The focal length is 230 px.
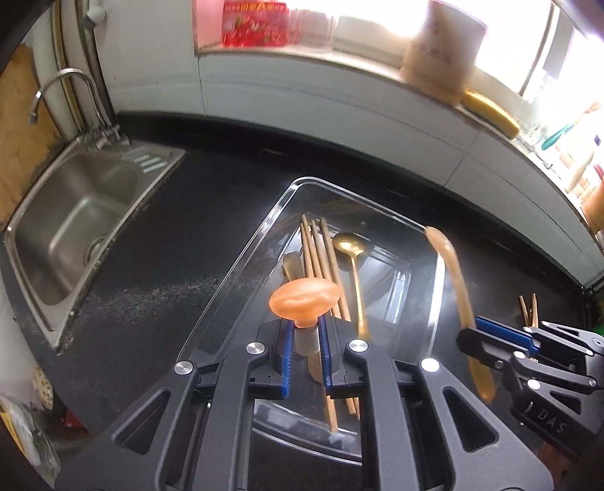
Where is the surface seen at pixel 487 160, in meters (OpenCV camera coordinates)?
(0.277, -0.127, 0.248)

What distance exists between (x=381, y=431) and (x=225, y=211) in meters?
0.297

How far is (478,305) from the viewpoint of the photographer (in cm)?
26.2

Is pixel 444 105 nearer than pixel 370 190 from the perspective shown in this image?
Yes

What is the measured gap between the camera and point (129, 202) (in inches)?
11.12

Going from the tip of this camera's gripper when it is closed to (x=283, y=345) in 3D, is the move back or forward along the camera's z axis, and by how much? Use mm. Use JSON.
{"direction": "back", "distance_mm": 48}

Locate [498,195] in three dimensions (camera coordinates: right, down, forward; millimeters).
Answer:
(330, -83, 280)

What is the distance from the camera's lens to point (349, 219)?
292 millimetres

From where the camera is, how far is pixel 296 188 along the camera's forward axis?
0.882 ft

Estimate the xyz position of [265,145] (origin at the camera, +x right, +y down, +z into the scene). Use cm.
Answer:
(-6.2, -16.9, 36.7)

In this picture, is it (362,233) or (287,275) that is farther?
(362,233)

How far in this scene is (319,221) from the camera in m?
0.295

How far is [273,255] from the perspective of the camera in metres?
0.262

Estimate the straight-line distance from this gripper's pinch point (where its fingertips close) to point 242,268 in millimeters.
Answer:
97

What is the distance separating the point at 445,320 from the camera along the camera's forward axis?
0.248 meters

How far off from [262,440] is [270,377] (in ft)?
0.564

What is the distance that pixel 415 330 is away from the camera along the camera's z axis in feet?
0.714

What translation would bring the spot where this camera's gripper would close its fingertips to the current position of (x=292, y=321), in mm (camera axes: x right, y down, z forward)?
(-4, -1, -32)

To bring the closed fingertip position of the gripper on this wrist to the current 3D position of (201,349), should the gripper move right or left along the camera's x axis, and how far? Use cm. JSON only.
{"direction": "left", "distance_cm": 8.8}

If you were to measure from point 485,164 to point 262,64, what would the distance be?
361mm

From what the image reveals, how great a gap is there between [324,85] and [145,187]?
12.10 inches

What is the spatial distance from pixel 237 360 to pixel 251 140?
1.227 ft

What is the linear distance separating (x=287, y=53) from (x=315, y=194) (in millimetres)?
206

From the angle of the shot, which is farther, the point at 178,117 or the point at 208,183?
the point at 178,117

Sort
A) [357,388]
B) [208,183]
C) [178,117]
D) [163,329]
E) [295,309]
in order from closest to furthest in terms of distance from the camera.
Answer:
1. [357,388]
2. [295,309]
3. [163,329]
4. [208,183]
5. [178,117]

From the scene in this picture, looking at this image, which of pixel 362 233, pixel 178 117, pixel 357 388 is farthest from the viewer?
pixel 178 117

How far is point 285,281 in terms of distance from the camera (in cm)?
25.1
